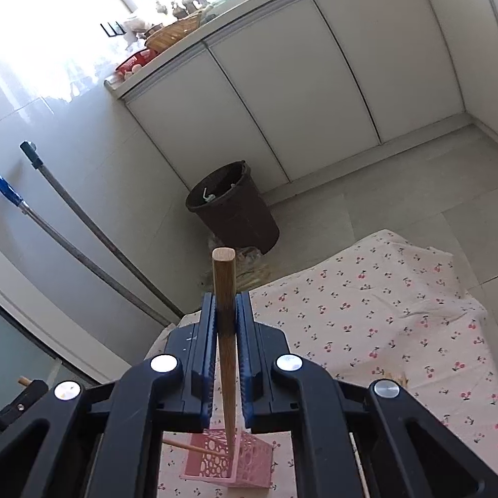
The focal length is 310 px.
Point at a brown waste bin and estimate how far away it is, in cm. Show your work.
Position in the image: (227, 201)
Endpoints: (207, 227), (263, 200)
Apparent size = sqrt((263 - 207)^2 + (227 - 200)^2) = 62 px
Actual size: about 21.1 cm
Depth = focal length * actual size / apparent size = 310 * 21.1 / 62 = 105.5 cm
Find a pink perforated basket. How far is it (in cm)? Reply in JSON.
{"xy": [250, 471], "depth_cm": 28.8}
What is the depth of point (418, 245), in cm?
75.6
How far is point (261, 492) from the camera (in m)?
0.299
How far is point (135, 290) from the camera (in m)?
0.847
